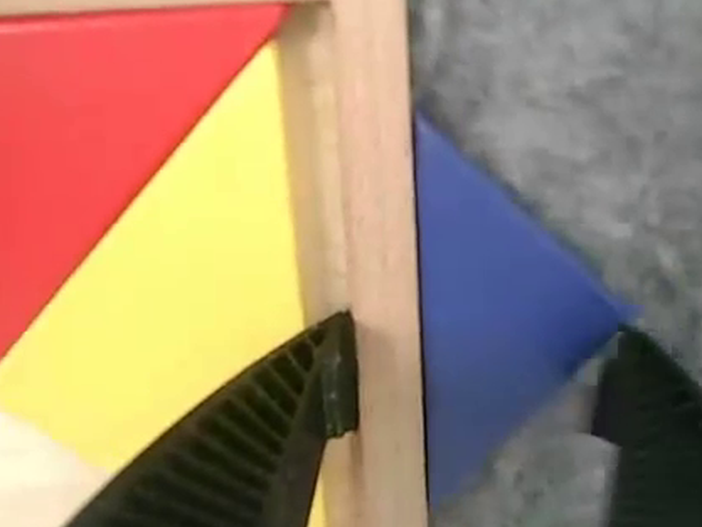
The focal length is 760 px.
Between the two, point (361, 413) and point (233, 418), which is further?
point (361, 413)

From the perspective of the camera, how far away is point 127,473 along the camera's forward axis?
9.4cm

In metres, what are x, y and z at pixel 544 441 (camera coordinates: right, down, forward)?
(0.035, 0.032, 0.135)

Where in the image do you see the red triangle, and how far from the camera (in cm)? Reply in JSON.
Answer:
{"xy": [34, 140], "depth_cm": 10.8}

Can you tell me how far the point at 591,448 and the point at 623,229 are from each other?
0.042 m

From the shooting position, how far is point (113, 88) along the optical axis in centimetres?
10.5

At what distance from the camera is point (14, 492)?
0.137 metres

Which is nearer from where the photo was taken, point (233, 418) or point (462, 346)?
point (233, 418)

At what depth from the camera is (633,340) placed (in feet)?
0.387

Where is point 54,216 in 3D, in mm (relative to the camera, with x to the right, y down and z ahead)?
(-42, -7, 113)

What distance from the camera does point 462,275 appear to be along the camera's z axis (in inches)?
4.69

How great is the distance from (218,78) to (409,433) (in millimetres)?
66

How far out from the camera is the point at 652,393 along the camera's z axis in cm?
10.4

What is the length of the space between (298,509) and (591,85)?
0.238 feet

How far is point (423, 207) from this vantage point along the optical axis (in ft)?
0.375

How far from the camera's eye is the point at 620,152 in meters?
0.113
